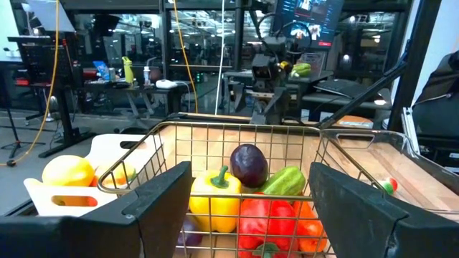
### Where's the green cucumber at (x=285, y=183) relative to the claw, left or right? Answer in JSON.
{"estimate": "right"}

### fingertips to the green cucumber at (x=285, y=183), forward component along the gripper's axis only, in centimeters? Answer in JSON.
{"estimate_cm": 21.2}

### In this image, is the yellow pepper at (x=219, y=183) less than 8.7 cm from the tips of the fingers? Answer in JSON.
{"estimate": false}

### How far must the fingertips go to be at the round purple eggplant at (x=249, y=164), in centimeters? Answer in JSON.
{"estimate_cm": 23.2}

